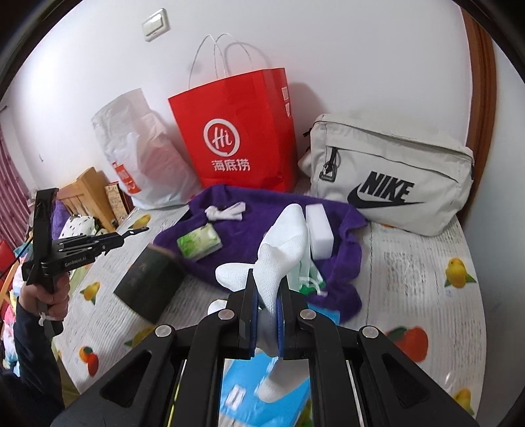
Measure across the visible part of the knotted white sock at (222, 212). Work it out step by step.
Actual size: about 8.3 cm
Opposite edges: (206, 215), (245, 210)
Size in the image = sqrt((245 - 206)^2 + (215 - 210)^2) = 39 px
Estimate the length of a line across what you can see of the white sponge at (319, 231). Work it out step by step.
Actual size: about 9.2 cm
Opposite edges: (315, 204), (324, 259)
Size in the image = sqrt((324 - 315)^2 + (259 - 204)^2) = 56 px
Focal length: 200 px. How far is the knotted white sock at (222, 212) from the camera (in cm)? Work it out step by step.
Distance = focal length * actual size / size in the image = 200 * 8.3 / 39 = 42.6 cm
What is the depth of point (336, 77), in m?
0.33
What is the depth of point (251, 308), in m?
0.08
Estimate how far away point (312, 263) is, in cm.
30.2
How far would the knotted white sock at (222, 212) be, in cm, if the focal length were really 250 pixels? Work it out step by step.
Distance = focal length * actual size / size in the image = 250 * 8.3 / 39 = 53.2 cm
